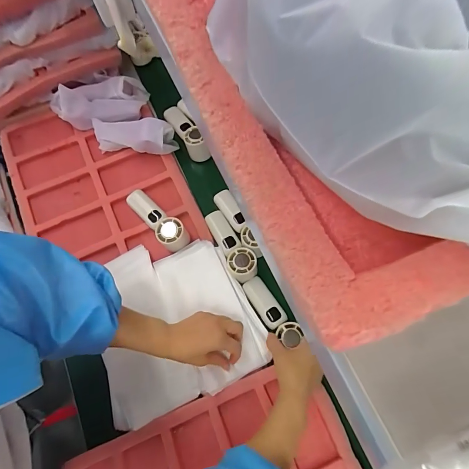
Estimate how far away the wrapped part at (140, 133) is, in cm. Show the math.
Edges: (95, 135), (174, 135)
Physical size ≈ 17.0 cm
Size in the image = 174 - 95 = 79 px
Focal length ≈ 310 px
Distance = focal length × physical size / size in the image = 310 × 17.0 / 79 = 66.7 cm
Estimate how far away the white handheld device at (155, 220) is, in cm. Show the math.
Edges: (135, 190), (183, 248)
Physical size ≈ 14.9 cm
Size in the image = √((183 - 135)² + (248 - 190)²) = 75 px
Distance = focal length × physical size / size in the image = 310 × 14.9 / 75 = 61.6 cm
